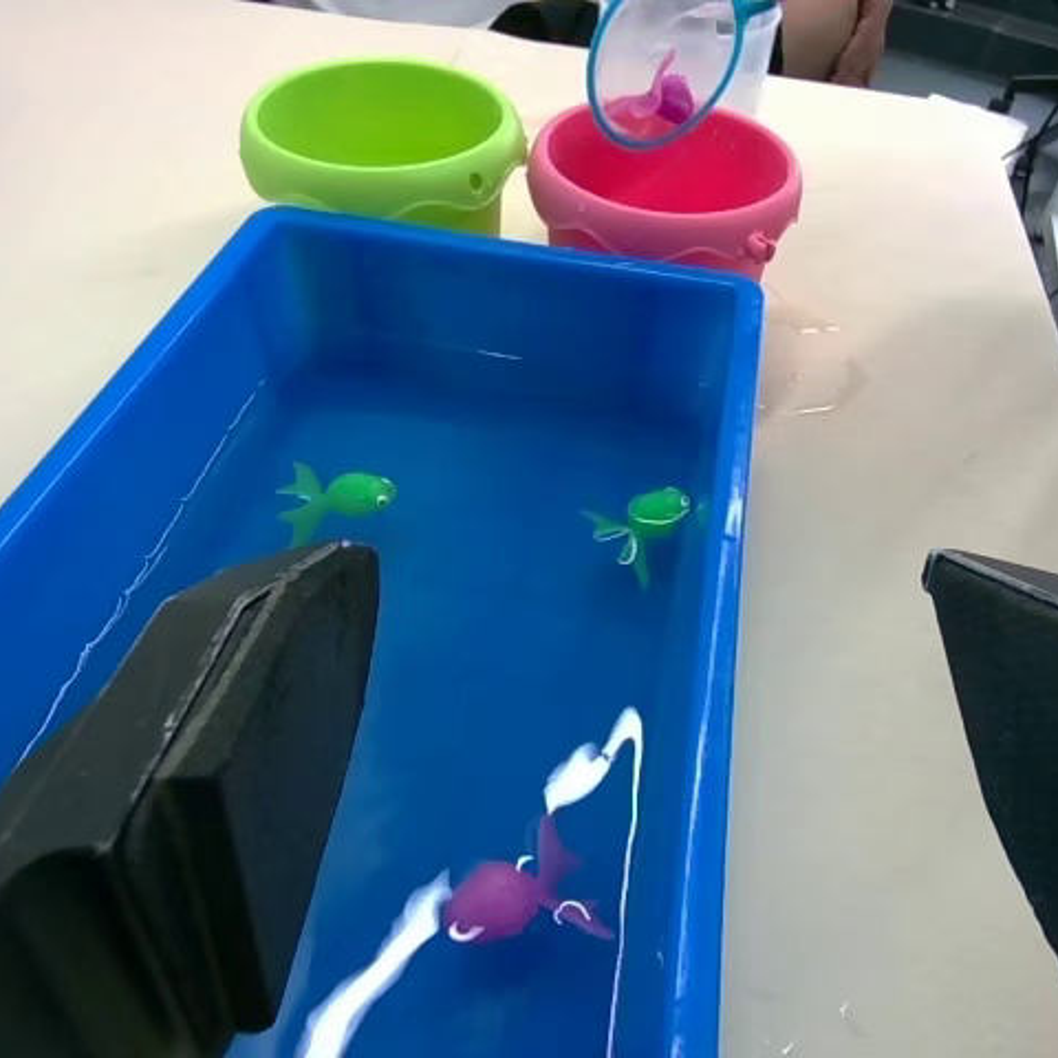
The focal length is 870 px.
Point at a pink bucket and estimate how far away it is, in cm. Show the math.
Location: (660, 214)
Endpoints: (529, 160), (798, 204)
Size in pixels = sqrt((798 - 529)^2 + (204 - 160)^2) = 273 px
True size ≈ 11.2 cm
Distance from the camera = focal length * true size / size in pixels = 870 * 11.2 / 273 = 35.7 cm
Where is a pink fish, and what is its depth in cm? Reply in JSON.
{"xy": [492, 904], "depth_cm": 20.4}
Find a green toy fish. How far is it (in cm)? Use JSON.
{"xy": [655, 512], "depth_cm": 30.0}
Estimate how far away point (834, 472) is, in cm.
36.4
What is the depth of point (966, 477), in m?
0.37
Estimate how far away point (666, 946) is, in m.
0.17
